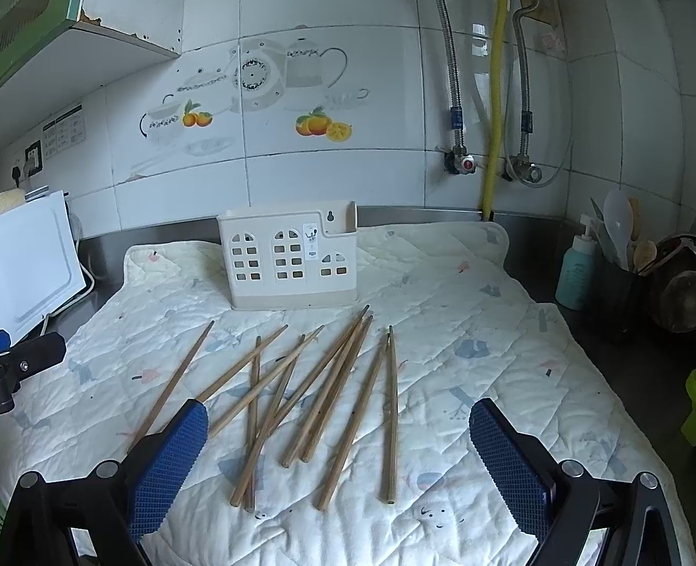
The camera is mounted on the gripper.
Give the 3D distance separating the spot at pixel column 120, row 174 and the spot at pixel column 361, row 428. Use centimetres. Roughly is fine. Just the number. 70
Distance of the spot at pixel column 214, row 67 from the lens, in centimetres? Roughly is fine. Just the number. 48
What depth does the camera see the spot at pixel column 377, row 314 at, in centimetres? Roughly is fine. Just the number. 44
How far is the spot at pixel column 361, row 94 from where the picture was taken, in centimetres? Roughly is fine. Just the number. 51
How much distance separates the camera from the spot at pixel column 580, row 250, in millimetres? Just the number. 434
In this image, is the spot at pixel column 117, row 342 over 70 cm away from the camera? No
